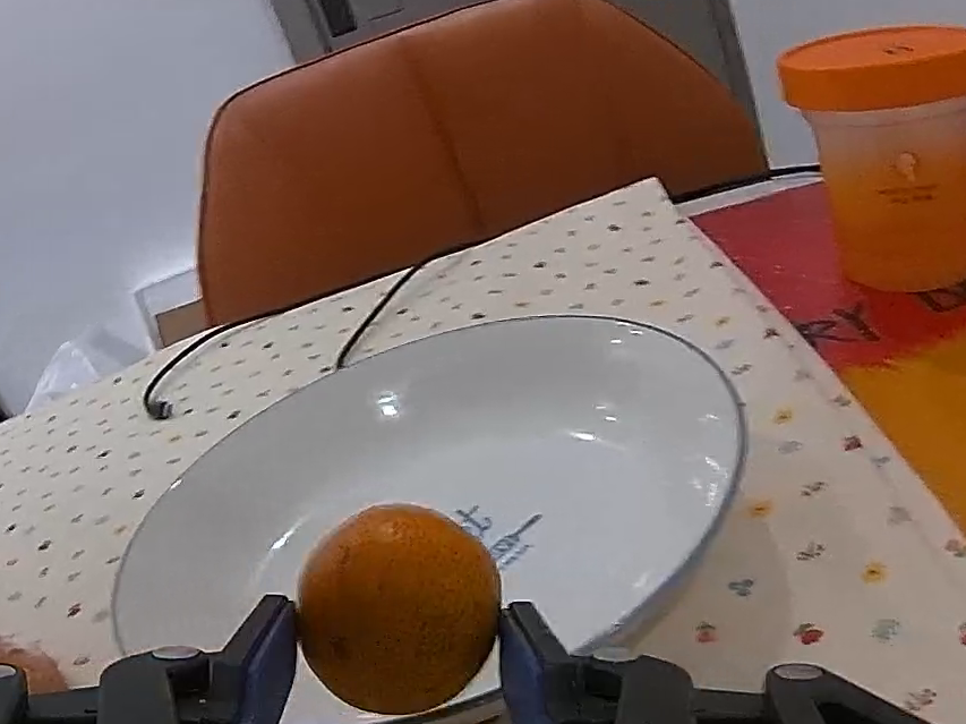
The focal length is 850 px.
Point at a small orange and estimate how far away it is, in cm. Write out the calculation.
Pixel: (396, 594)
Endpoints: (399, 504), (399, 714)
Apparent span = 714 - 504 = 210 px
Physical span: about 3.5 cm
Depth = focal length * physical span / apparent span = 850 * 3.5 / 210 = 14.2 cm
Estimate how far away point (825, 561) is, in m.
0.21
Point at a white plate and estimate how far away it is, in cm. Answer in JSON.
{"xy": [586, 445], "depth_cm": 29.1}
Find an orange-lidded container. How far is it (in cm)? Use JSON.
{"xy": [887, 102], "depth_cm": 27.6}
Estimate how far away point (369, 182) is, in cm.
66.7
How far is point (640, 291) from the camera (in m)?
0.41
